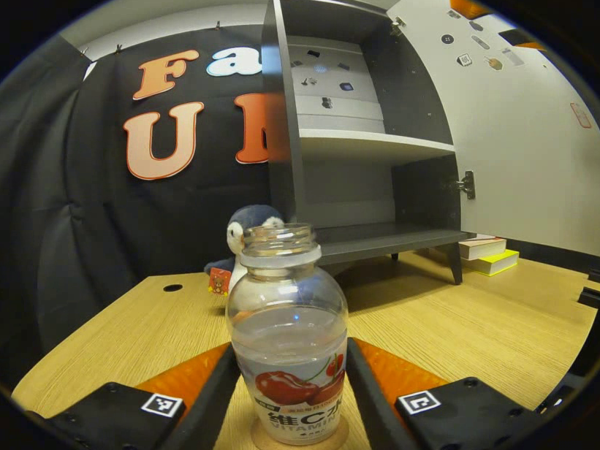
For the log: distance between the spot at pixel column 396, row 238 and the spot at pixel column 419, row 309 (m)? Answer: 0.160 metres
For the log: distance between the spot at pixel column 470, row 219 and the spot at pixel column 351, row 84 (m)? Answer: 0.606 metres
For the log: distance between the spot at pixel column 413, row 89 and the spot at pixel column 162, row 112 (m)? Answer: 0.825 metres
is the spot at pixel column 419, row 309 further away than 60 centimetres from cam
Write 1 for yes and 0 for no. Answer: 0
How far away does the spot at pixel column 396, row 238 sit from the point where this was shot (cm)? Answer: 41.5 centimetres
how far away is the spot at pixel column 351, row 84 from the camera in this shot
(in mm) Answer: 640 millimetres
